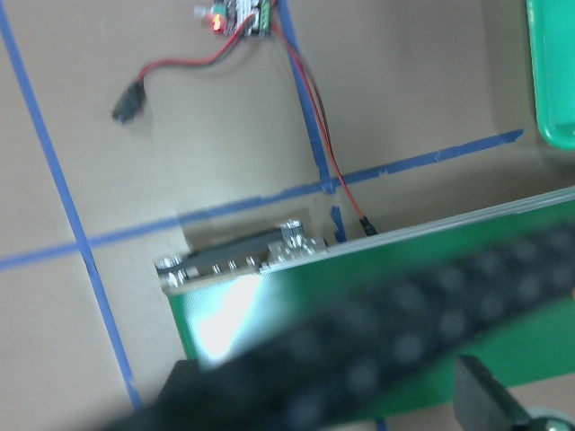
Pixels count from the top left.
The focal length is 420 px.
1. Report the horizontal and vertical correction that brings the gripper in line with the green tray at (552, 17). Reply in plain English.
Pointing the fingers straight at the green tray at (552, 17) calls for a shift of 22.0 cm right and 21.2 cm up.
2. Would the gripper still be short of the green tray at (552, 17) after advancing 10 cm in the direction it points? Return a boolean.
true
